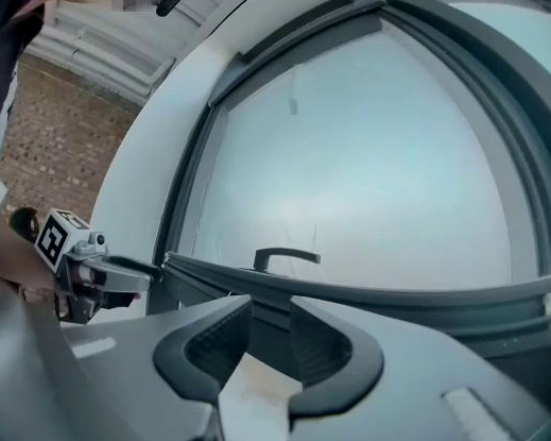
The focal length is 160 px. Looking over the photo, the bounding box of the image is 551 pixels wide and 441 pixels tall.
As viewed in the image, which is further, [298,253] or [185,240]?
[185,240]

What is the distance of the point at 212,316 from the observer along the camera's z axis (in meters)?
0.069

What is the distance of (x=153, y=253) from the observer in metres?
0.489

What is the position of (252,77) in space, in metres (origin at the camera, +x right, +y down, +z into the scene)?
(-0.088, -0.566, 0.501)

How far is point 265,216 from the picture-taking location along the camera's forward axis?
34.8 cm

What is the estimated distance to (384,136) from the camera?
0.226 m

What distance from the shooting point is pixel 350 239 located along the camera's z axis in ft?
0.745

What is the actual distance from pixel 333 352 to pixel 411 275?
0.574 ft

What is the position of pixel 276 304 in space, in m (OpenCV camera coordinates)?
(0.002, 0.102, 0.182)

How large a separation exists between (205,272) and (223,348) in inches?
10.09

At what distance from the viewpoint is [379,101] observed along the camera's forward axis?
9.50 inches

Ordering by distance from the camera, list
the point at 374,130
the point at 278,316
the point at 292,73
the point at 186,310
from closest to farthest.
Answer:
the point at 186,310 < the point at 278,316 < the point at 374,130 < the point at 292,73

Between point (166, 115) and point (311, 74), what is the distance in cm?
60.3

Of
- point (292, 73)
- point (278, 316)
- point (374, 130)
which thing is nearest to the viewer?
point (278, 316)

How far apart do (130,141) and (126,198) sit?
0.216m

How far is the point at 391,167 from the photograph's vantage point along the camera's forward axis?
0.212m

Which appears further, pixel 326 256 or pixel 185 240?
pixel 185 240

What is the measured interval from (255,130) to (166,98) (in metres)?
0.494

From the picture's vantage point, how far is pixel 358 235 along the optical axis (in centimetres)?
22.2

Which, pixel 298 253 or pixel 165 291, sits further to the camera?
pixel 165 291

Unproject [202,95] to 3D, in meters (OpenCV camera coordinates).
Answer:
(-0.382, -0.662, 0.668)

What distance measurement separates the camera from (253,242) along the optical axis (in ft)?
1.155

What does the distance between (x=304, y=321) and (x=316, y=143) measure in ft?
1.056
